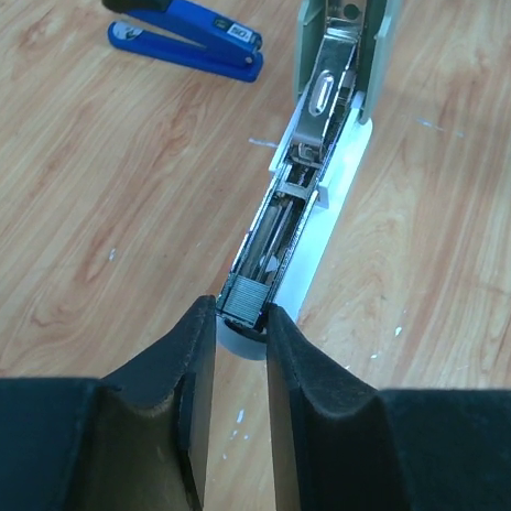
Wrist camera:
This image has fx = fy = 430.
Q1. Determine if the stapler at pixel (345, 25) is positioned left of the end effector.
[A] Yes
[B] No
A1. B

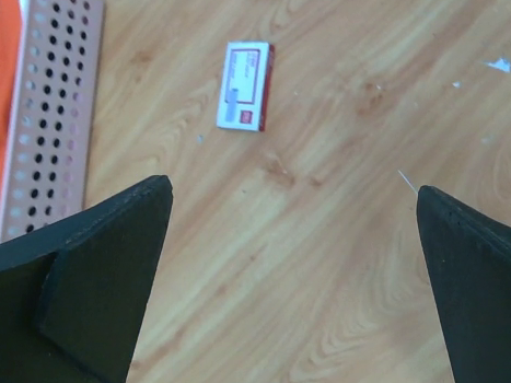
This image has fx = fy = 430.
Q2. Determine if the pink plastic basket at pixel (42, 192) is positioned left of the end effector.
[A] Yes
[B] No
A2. A

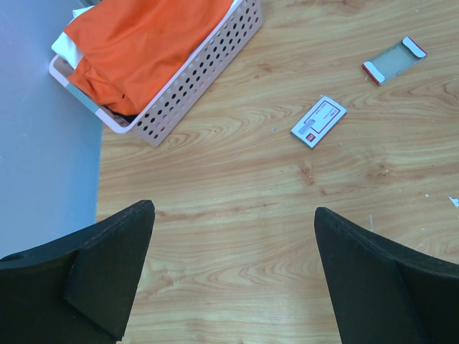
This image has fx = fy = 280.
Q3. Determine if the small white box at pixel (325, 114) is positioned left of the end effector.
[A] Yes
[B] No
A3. B

